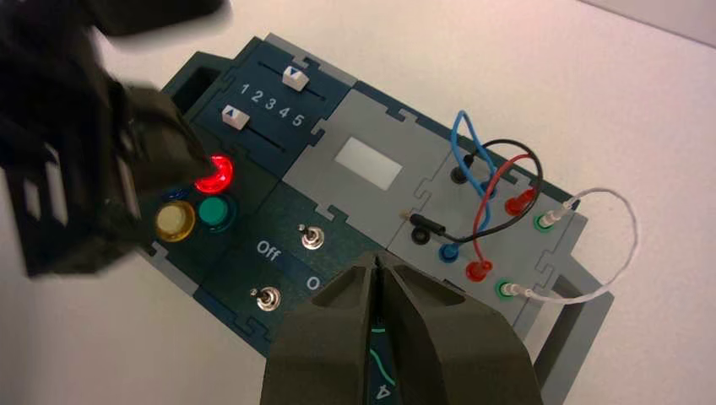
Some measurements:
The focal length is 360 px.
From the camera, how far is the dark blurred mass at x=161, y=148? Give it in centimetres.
Depth: 19.1 centimetres.
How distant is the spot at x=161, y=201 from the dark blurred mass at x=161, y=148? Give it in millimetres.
115 millimetres or so.
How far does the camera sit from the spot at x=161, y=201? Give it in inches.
Looks like 11.4 inches.
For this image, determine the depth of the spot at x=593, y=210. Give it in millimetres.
Depth: 309 millimetres.
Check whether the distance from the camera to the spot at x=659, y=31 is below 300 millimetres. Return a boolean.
false
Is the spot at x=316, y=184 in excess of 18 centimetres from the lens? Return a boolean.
true
